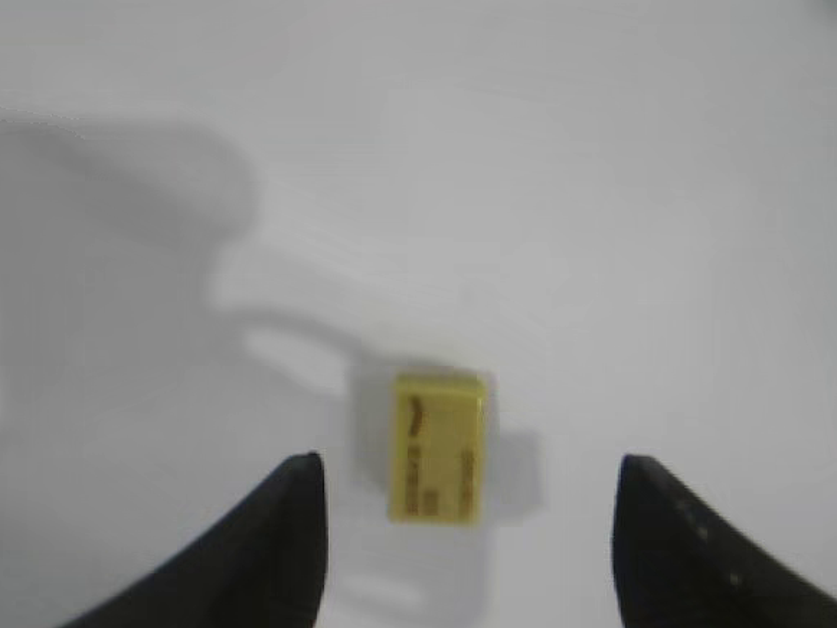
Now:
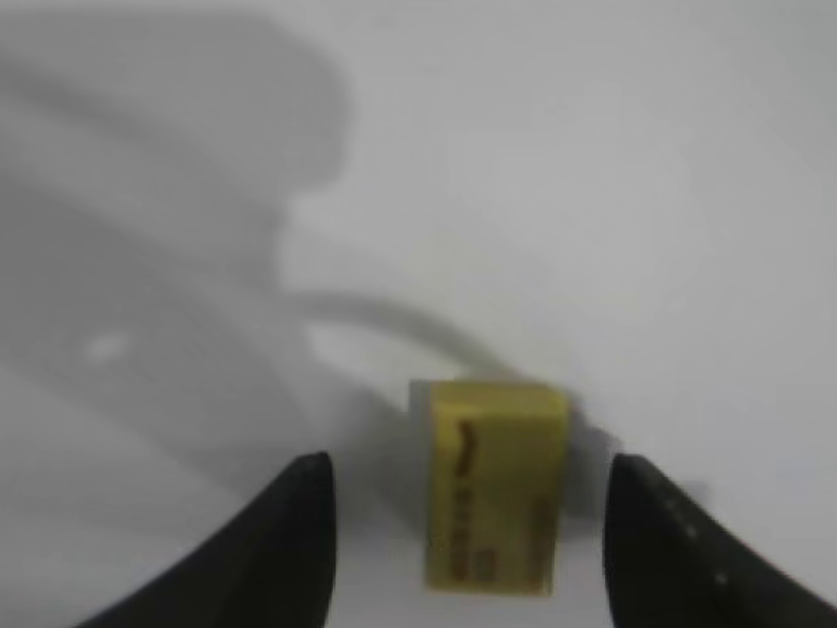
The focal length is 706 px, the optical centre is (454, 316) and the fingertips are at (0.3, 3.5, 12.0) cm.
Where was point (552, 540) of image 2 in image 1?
[477, 483]
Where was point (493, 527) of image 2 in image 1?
[435, 474]
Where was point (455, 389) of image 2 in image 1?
[408, 374]
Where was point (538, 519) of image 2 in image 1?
[466, 467]
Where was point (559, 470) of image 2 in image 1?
[483, 433]
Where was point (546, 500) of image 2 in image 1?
[473, 454]
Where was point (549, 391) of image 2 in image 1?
[478, 378]
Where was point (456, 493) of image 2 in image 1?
[409, 448]
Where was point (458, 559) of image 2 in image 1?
[411, 497]
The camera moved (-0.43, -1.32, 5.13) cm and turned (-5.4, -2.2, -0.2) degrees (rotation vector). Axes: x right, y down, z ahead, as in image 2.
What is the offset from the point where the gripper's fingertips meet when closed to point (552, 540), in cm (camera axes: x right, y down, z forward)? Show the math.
Same point in image 1: (477, 483)
Lens distortion: small
Without the rotation = (477, 483) rotated by (5.4, 2.2, 0.2) degrees = (503, 414)
Shift in y = 414 - 540 = -126 px
Pixels from centre = 414 - 316 = 98 px
Depth = (focal length · move down - pixels from centre · move ahead) / shift = (706 · (-1.32) - 98 · 5.13) / (-126) = (-931.92 - 502.74) / (-126) = -1434.66 / (-126) = 11.4 cm
Right of the camera = (x - centre x) · depth / focal length = (552 - 454) · 11.4 / 706 = 1.6 cm
Down from the camera = (y - centre y) · depth / focal length = (540 - 316) · 11.4 / 706 = 3.6 cm
Offset = (right, down, depth) - fingertips = (1.6, 3.6, 11.4) - (0.3, 3.5, 12.0) = (1.3, 0.1, -0.6) cm
If I closed now, would that point be between the fingertips? yes
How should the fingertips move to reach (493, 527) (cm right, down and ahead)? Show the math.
Same point in image 1: (435, 474)
Lens distortion: small
Without the rotation = (435, 474) rotated by (5.4, 2.2, 0.2) degrees = (462, 405)
Shift in y = 405 - 527 = -122 px
Pixels from centre = 405 - 316 = 89 px
Depth = (focal length · move down - pixels from centre · move ahead) / shift = (706 · (-1.32) - 89 · 5.13) / (-122) = (-931.92 - 456.57) / (-122) = -1388.49 / (-122) = 11.4 cm
Right of the camera = (x - centre x) · depth / focal length = (493 - 454) · 11.4 / 706 = 0.6 cm
Down from the camera = (y - centre y) · depth / focal length = (527 - 316) · 11.4 / 706 = 3.4 cm
Offset = (right, down, depth) - fingertips = (0.6, 3.4, 11.4) - (0.3, 3.5, 12.0) = (0.3, -0.1, -0.6) cm
If I closed now, would that point be between the fingertips? yes
